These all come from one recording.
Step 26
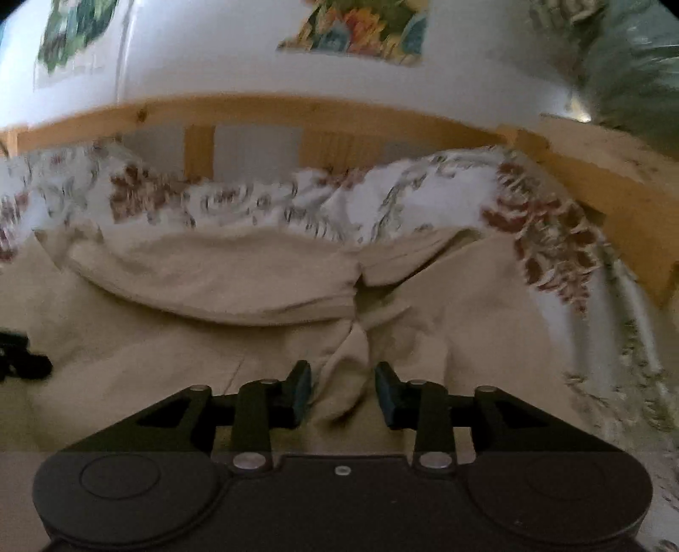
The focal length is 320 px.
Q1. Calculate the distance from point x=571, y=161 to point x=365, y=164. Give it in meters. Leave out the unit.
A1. 0.319

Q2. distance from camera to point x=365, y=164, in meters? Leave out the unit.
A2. 0.454

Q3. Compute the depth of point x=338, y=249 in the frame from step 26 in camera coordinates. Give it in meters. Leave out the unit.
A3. 0.245

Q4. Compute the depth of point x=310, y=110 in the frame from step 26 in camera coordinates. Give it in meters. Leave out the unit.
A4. 0.413

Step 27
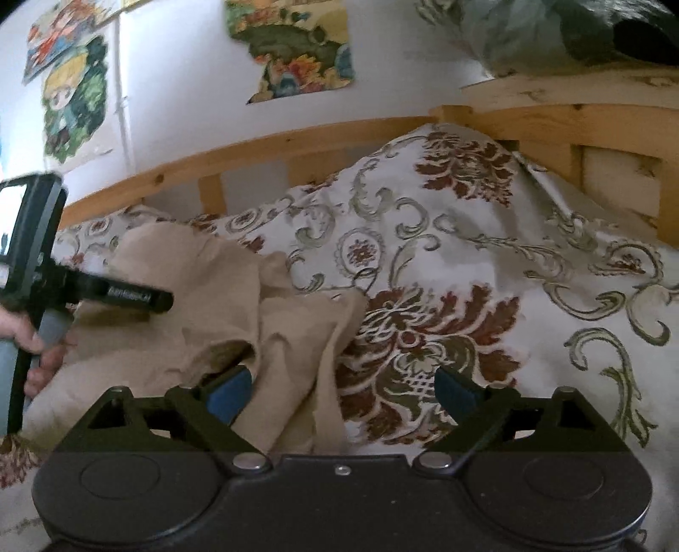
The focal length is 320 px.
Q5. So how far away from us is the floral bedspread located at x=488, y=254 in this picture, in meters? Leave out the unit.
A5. 0.281

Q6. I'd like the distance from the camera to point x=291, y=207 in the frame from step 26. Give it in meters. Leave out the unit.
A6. 0.343

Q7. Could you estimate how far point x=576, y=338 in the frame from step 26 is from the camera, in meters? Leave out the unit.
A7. 0.206

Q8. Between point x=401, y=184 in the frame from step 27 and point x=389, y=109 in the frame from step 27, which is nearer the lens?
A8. point x=401, y=184 in the frame from step 27

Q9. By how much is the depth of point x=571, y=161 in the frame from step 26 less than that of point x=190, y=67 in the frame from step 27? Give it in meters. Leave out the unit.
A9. 0.182

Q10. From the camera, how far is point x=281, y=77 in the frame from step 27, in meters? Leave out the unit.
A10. 0.575

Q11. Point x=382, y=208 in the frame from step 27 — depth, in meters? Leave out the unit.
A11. 0.410

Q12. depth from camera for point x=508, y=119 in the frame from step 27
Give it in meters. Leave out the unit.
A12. 0.422

